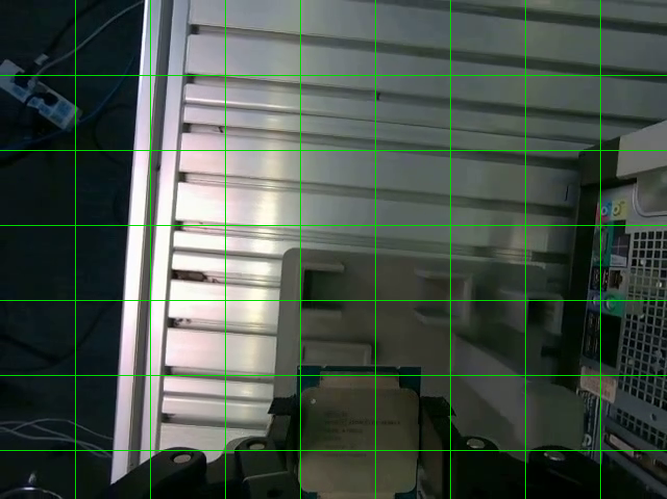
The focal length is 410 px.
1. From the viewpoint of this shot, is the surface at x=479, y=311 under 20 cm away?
Nope
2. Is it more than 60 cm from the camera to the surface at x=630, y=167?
Nope
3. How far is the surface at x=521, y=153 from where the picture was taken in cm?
34.0 cm
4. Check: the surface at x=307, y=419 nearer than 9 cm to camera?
Nope
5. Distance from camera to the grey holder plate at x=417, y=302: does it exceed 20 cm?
Yep
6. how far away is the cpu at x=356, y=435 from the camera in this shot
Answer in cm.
14.0 cm
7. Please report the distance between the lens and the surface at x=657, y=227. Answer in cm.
26.4 cm
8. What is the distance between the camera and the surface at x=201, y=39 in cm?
32.8 cm
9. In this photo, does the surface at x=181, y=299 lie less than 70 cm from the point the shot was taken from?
Yep
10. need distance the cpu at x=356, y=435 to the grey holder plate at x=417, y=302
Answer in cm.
20.3 cm
